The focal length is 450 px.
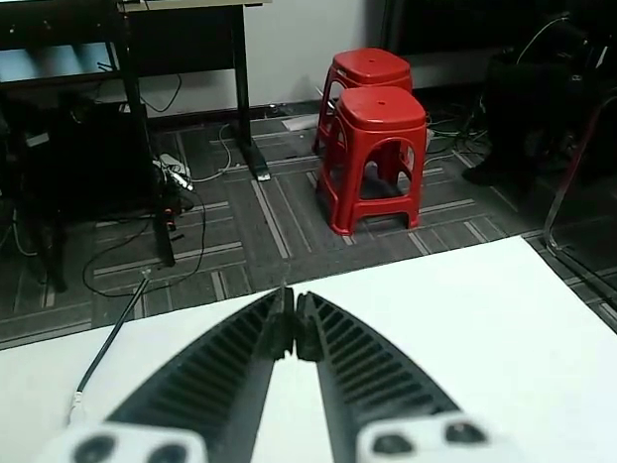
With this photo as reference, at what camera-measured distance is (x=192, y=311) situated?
18.31 inches

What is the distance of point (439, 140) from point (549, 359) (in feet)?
6.319

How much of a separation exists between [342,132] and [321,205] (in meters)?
0.320

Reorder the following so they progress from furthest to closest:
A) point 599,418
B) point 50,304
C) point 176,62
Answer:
point 176,62
point 50,304
point 599,418

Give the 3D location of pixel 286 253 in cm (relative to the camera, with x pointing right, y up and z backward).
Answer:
(-7.9, -7.7, -157.5)

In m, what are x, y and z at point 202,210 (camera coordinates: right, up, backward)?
(-0.408, 0.081, -1.741)

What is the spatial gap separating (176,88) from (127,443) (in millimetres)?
2165

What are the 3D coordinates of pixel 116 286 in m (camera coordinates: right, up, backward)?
(-0.616, -0.176, -1.460)

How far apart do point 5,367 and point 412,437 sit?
458 millimetres

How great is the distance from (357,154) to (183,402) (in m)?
1.444

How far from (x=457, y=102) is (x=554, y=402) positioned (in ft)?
7.559

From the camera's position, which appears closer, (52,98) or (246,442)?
(246,442)

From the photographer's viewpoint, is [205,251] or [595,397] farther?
[205,251]

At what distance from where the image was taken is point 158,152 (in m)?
2.026

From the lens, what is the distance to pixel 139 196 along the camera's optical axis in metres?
1.656

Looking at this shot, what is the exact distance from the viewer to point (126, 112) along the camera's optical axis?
1.556 metres

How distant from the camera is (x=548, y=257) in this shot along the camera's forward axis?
1.607 metres

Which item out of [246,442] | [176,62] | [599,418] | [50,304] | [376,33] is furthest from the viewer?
[376,33]

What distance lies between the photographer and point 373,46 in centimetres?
221.7

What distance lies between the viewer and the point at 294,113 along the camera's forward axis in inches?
90.38

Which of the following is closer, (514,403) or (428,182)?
(514,403)

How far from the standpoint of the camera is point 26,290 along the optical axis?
1.441 meters

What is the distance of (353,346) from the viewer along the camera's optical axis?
0.105 metres
